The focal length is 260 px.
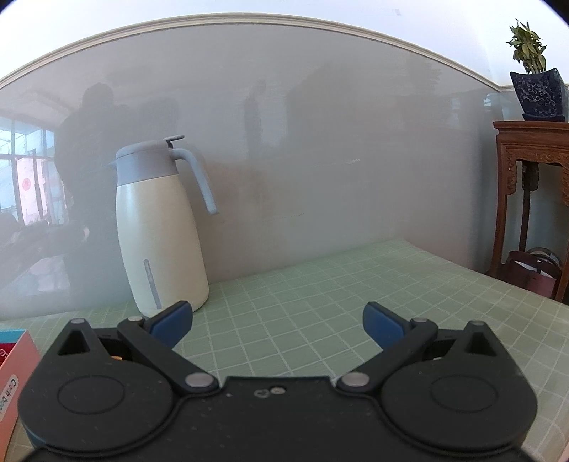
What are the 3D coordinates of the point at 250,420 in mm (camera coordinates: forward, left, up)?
(44, 5, -36)

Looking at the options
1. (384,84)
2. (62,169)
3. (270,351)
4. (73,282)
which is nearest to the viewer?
(270,351)

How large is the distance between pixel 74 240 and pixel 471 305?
2.183 feet

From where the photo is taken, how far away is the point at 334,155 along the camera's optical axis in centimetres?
51.8

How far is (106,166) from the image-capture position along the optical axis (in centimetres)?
38.9

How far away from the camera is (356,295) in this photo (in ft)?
1.236

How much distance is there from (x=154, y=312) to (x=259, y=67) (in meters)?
0.471

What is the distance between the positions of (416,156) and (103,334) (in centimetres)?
70.8

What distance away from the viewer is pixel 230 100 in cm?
43.2

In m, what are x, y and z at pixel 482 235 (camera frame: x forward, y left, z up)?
(0.762, -0.755, 0.021)

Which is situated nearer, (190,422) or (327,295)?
(190,422)

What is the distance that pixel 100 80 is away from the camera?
1.123 feet

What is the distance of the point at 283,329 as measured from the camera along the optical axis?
32.1cm

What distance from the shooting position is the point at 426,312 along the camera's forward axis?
0.982ft

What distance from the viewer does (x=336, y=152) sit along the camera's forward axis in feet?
1.700

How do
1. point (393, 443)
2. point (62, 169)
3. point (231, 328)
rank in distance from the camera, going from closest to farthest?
1. point (393, 443)
2. point (231, 328)
3. point (62, 169)

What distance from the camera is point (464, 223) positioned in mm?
705

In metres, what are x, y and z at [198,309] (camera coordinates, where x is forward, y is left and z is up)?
(0.384, 0.122, -0.104)

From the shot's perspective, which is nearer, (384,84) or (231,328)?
(231,328)

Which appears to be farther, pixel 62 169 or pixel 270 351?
pixel 62 169

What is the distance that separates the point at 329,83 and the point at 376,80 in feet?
0.442

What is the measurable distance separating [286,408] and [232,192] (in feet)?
1.474

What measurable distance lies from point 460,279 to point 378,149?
338 mm
